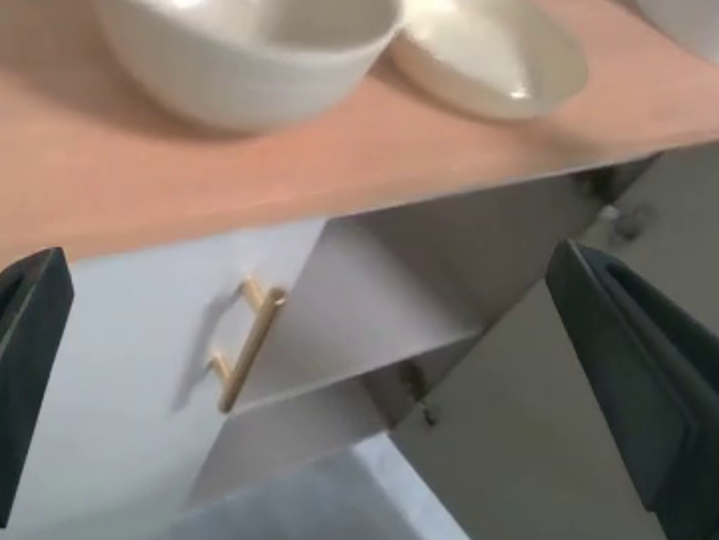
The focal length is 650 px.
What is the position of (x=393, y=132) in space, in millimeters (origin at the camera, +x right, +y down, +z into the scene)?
(17, -75, 366)

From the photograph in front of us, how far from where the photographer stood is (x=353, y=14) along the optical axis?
330mm

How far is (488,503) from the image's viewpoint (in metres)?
0.895

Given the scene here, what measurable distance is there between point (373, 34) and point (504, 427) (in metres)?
0.628

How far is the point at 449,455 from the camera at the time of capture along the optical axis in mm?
931

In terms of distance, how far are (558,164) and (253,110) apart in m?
0.217

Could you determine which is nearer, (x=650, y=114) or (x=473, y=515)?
(x=650, y=114)

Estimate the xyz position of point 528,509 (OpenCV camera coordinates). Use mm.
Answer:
(209, 301, 839)

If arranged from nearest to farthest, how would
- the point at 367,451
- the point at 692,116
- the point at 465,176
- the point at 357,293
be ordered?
1. the point at 465,176
2. the point at 692,116
3. the point at 357,293
4. the point at 367,451

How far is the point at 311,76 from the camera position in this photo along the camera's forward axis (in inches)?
10.44

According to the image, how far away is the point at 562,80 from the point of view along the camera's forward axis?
44.9cm

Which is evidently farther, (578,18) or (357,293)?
(357,293)

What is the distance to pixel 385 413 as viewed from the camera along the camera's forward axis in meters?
1.008

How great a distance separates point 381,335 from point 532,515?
322mm

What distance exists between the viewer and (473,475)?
2.970 feet

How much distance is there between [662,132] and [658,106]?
1.31 inches

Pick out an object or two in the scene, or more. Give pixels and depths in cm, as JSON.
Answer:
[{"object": "bowl", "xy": [238, 18], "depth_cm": 35.9}]

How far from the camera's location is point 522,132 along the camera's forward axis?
1.373 feet
